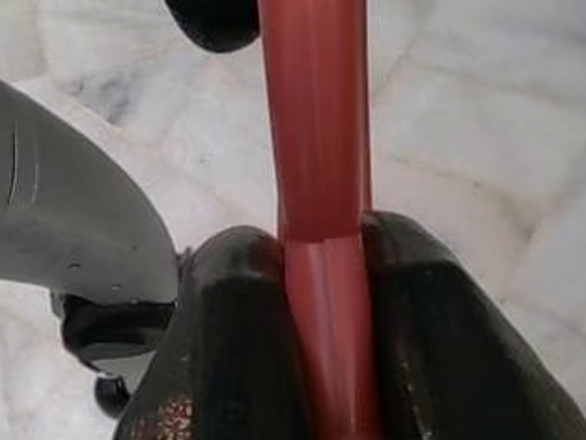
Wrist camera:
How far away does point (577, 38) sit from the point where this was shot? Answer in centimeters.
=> 90.6 centimeters
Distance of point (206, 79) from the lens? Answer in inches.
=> 38.4 inches
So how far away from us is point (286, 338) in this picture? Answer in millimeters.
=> 69 millimeters
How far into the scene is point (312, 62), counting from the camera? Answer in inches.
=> 2.9 inches
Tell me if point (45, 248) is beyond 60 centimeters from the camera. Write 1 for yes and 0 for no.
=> 0
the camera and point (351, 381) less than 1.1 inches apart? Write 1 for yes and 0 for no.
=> 0
